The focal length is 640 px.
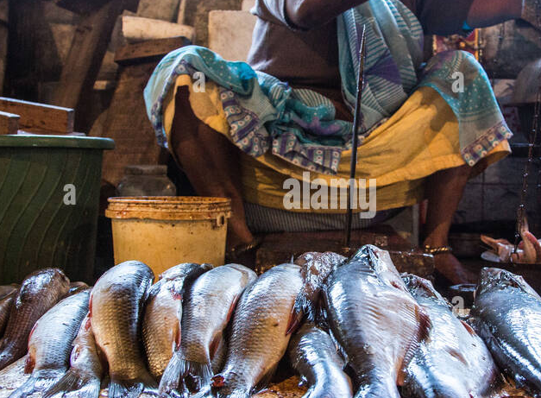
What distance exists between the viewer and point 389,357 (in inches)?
66.8

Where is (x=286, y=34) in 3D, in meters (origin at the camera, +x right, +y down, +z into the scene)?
(0.11, -1.00, 3.99)

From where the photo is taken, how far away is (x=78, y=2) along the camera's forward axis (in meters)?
6.45

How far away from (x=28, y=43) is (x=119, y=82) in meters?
1.62

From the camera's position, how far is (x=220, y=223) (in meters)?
3.33

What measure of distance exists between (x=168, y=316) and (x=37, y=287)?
27.3 inches

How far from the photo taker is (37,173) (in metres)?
3.30

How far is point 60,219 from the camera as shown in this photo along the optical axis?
11.0ft

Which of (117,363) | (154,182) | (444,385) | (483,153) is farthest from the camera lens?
(154,182)

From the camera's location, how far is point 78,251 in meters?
3.48

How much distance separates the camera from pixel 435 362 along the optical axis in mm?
1678

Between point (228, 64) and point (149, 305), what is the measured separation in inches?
71.9

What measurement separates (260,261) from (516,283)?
4.74 feet

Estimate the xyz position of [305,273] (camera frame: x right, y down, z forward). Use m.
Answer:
(0.13, 0.27, 2.33)

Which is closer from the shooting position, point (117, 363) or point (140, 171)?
point (117, 363)

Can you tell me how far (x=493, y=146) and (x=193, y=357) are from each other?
7.93ft

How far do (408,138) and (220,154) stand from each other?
110 cm

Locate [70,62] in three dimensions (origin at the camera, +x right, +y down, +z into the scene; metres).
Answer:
(-1.91, -1.31, 6.46)

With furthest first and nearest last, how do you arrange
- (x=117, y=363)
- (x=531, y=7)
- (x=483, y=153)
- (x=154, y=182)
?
(x=531, y=7) → (x=154, y=182) → (x=483, y=153) → (x=117, y=363)

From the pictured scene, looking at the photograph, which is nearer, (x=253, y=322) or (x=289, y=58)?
(x=253, y=322)

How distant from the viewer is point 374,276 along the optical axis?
7.01 feet

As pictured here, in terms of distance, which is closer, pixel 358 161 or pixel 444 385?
pixel 444 385

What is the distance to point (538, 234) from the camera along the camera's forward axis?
5974mm
